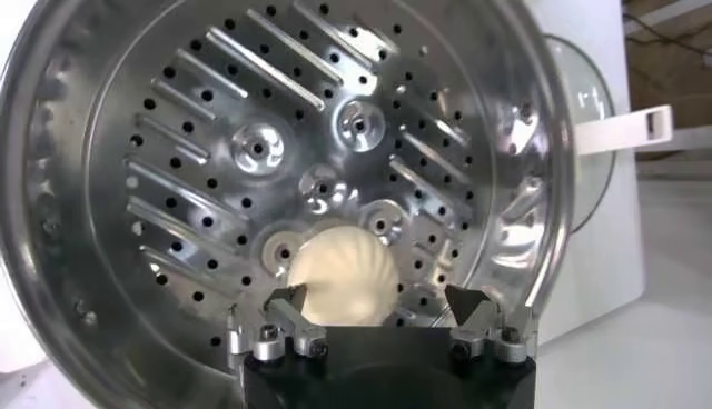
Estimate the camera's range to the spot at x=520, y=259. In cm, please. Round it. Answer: The camera is 26 cm from the spot at x=520, y=259.
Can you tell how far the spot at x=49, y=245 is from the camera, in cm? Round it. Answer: 17 cm or so.
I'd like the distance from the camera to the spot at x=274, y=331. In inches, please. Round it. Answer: It's 6 in away.
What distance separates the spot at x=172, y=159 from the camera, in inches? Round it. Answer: The depth is 9 in.
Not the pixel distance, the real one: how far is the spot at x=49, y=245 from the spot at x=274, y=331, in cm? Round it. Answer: That's roughly 12 cm.
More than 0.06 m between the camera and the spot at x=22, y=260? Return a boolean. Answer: true
